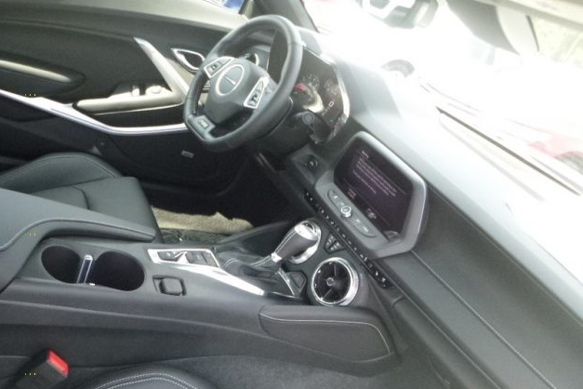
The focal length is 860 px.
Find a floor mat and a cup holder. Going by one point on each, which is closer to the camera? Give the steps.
Floor mat: at (197, 226), depth: about 215.2 cm
Cup holder: at (98, 271), depth: about 144.2 cm
Comparison: 144.2 < 215.2
Answer: cup holder
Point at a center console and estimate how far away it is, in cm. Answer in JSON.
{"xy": [120, 284], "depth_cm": 144.5}
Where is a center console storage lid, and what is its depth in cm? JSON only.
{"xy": [12, 230], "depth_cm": 133.0}
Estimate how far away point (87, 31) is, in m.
1.963
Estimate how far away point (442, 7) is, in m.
1.660
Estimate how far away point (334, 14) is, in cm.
190.6
